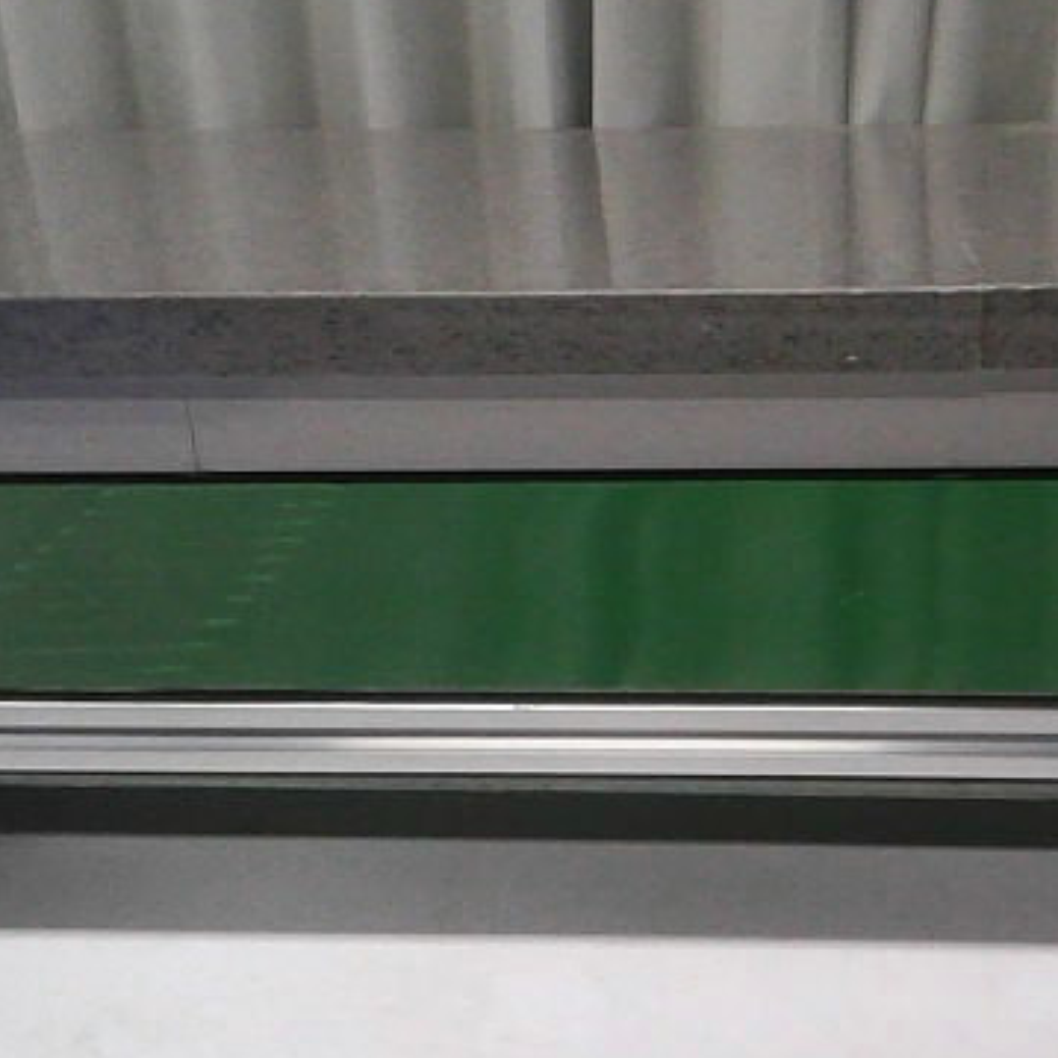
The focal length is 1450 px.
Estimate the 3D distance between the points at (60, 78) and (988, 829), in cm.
118.7
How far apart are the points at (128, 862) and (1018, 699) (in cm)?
25.6
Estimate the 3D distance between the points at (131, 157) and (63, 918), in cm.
111.4
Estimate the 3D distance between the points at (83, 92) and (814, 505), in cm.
108.1
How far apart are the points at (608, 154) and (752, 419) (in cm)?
63.8
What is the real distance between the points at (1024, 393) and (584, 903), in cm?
37.7
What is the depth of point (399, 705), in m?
0.362
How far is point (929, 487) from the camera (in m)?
0.476
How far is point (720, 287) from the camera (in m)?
0.648
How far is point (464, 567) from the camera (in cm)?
42.9
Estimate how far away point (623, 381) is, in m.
0.683
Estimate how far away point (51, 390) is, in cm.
69.7
